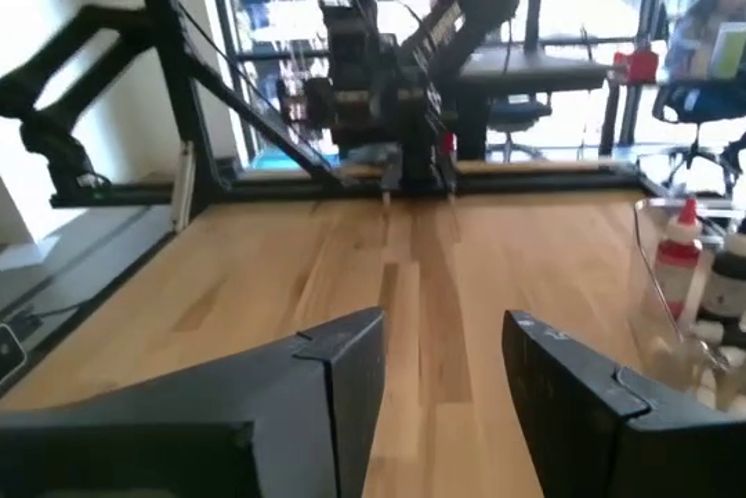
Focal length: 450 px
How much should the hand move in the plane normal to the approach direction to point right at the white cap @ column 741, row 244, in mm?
It's 265 mm right and 68 mm down.

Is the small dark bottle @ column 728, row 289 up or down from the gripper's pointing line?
It's down in the gripper's frame.

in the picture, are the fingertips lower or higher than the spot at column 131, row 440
The fingertips are higher in the picture.

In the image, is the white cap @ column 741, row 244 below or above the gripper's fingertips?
In the image, the white cap @ column 741, row 244 is above the gripper's fingertips.

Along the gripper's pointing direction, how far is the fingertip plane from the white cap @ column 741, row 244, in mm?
Around 250 mm to go.

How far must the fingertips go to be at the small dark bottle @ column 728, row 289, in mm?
The gap is 379 mm.

